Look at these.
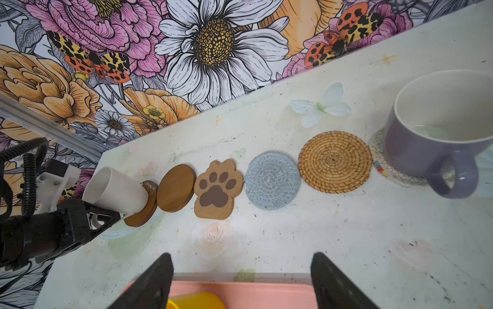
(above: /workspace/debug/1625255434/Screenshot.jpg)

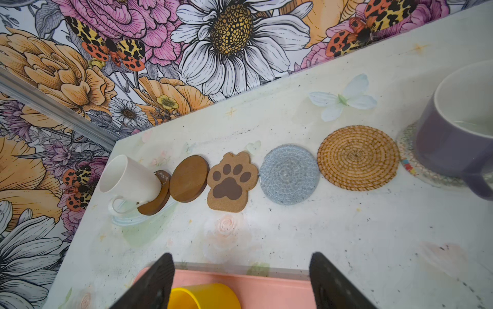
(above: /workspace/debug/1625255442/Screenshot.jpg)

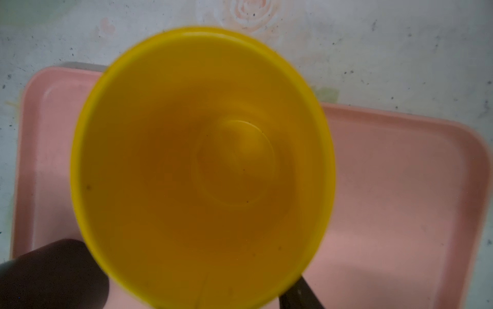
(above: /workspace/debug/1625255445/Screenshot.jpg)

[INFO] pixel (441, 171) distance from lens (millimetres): 132
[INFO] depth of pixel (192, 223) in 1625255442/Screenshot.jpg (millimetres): 356
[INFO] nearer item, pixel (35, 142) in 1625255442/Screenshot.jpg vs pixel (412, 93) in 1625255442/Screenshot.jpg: pixel (412, 93) in 1625255442/Screenshot.jpg
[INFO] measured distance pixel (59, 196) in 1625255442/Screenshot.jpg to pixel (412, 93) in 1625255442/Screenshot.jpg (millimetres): 939
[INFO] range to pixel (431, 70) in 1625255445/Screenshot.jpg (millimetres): 133
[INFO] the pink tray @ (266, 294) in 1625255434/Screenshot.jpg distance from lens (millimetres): 242
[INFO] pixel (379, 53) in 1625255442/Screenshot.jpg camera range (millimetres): 336
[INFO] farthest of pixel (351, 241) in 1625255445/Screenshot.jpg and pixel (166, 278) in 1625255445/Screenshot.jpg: pixel (351, 241) in 1625255445/Screenshot.jpg
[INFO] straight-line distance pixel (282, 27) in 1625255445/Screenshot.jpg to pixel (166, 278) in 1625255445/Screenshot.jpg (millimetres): 176
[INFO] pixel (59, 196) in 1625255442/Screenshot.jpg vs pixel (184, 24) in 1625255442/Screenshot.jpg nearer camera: pixel (184, 24) in 1625255442/Screenshot.jpg
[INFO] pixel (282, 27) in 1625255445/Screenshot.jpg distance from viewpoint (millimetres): 143
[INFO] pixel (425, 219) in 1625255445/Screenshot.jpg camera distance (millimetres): 134
